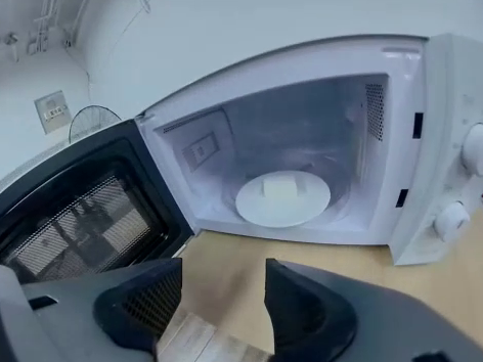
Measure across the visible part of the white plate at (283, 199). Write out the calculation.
Physical span ≈ 15.3 cm
Opposite edges: (235, 199), (330, 199)
Span in the image = 330 − 235 = 95 px
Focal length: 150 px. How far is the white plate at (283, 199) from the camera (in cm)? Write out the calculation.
Depth = focal length × physical span / span in the image = 150 × 15.3 / 95 = 24.2 cm
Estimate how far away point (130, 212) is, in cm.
20.8
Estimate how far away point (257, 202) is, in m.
0.255
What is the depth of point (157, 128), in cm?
19.1
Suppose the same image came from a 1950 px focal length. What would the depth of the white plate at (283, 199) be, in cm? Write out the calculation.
Depth = focal length × physical span / span in the image = 1950 × 15.3 / 95 = 314.1 cm
